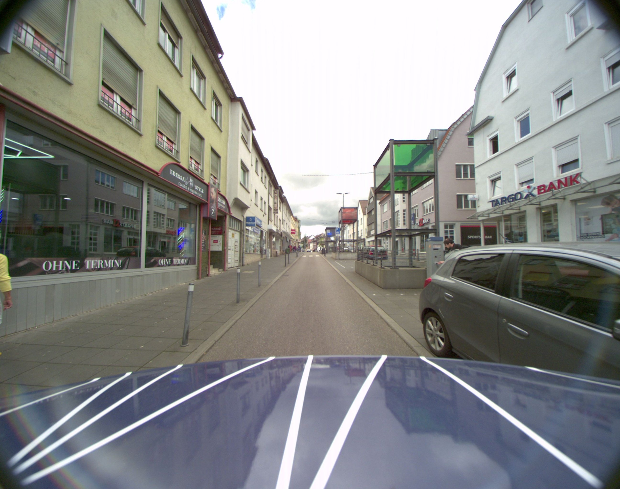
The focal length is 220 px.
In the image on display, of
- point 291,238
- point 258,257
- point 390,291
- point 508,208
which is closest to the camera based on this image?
point 390,291

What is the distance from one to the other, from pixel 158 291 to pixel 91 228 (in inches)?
223

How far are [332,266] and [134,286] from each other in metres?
12.1

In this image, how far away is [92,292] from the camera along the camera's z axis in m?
4.67

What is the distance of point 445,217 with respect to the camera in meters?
21.0

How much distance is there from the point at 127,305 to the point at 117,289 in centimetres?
56

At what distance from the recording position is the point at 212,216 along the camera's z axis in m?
9.33

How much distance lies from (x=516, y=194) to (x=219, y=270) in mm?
17794

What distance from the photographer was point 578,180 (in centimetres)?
995

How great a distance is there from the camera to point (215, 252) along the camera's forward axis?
11358 millimetres

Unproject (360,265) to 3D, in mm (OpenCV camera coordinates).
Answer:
(2373, 910, 10418)

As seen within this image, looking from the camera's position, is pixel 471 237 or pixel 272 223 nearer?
pixel 471 237

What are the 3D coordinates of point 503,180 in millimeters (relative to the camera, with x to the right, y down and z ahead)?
(12378, -4262, 14034)

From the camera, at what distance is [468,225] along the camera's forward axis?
21.1 meters

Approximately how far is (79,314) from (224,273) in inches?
274

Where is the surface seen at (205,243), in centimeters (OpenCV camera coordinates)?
(-466, -15, 963)

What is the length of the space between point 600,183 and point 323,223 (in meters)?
54.5

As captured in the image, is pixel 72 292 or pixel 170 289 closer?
pixel 72 292

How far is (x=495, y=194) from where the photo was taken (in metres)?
15.0

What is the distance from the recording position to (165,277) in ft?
22.9

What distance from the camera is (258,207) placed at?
61.7ft

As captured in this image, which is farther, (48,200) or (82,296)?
(48,200)

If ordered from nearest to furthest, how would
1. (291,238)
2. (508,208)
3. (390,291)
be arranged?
(390,291) → (508,208) → (291,238)
